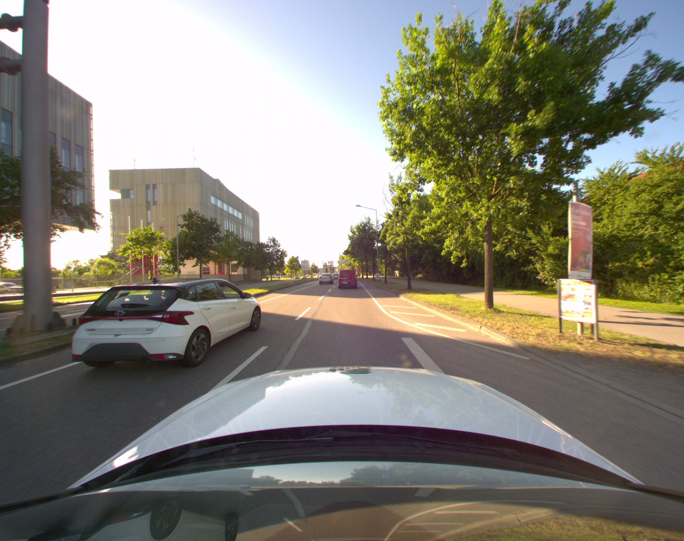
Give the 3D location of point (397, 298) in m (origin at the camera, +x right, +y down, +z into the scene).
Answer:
(2.90, 1.65, 14.63)

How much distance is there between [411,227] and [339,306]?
391 inches

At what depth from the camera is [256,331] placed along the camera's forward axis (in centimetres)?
673

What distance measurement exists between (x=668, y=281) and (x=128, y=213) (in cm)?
6983

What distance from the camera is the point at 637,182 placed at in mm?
11954

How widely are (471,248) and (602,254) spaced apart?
7831 mm

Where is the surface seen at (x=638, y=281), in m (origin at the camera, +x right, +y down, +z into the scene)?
(11.79, 0.49, 10.34)

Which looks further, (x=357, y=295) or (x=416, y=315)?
(x=357, y=295)

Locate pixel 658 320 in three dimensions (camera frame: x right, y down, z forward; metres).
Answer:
(8.28, 1.34, 6.80)

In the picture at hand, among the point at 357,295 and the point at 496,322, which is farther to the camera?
the point at 357,295

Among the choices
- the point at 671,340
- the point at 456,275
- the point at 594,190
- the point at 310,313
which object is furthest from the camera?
the point at 456,275

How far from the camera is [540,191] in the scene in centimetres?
780

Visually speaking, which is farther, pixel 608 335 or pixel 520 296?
pixel 520 296

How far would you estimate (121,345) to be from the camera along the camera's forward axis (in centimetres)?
308

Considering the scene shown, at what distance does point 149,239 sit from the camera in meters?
27.5

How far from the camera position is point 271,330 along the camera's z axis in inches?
269

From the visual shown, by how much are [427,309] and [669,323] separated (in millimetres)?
6168

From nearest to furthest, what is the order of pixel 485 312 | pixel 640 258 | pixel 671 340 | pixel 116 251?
pixel 671 340, pixel 485 312, pixel 640 258, pixel 116 251

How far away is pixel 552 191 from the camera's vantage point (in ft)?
26.2

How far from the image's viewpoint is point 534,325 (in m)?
6.48

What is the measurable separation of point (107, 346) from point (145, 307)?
1.89ft

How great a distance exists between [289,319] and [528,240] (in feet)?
29.0

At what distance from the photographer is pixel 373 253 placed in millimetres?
38729
